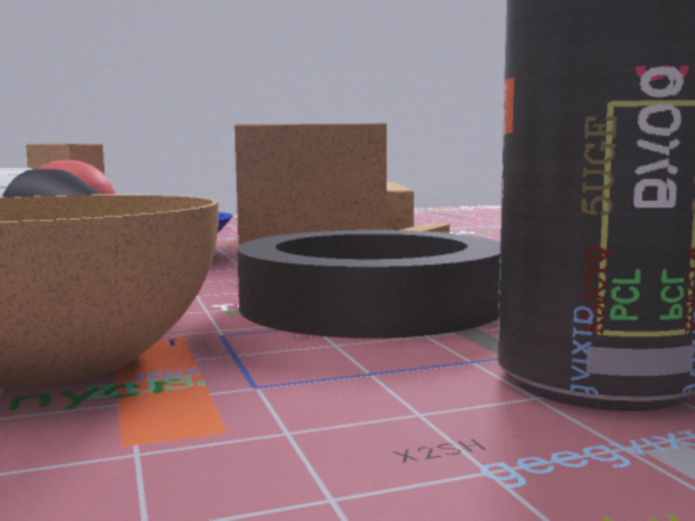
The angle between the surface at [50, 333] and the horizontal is 56 degrees.
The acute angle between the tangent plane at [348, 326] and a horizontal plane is 90 degrees.
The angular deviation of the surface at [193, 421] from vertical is 90 degrees.
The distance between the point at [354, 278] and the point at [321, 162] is 0.24 metres.
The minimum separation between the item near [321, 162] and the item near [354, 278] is 0.13 metres.
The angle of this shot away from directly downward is 81 degrees.
